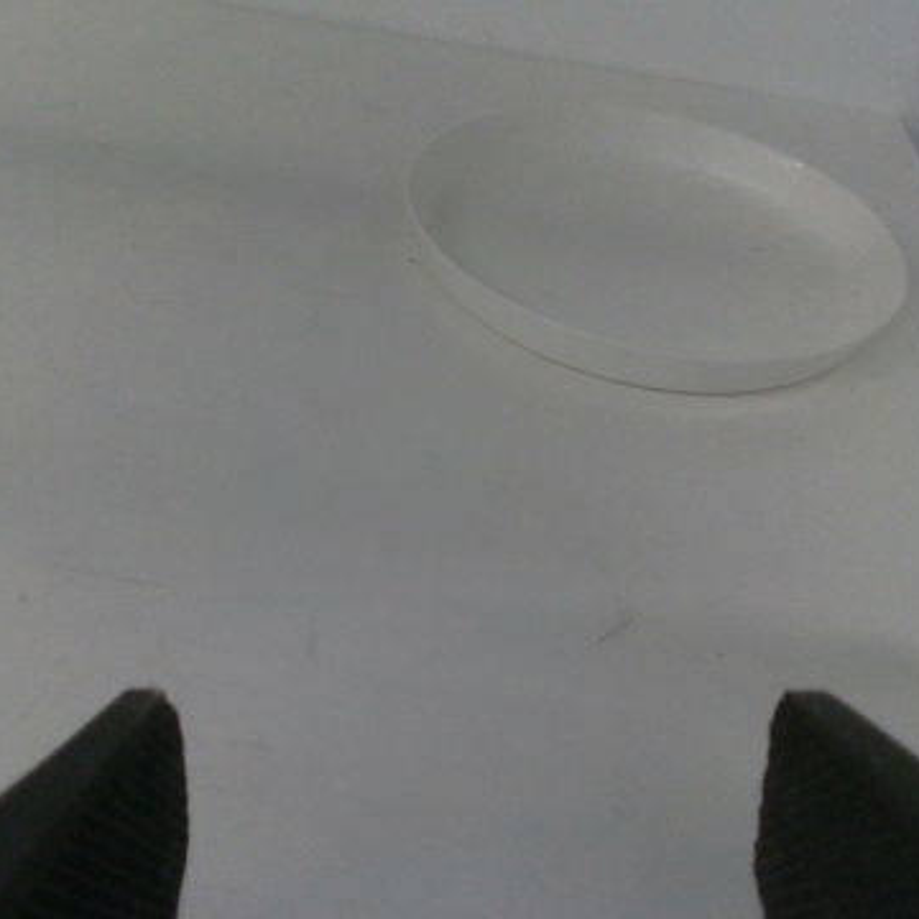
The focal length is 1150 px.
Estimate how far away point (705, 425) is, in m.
0.360
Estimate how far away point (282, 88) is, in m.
0.525
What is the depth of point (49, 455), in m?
0.315
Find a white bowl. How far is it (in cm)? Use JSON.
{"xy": [654, 243], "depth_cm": 44.5}
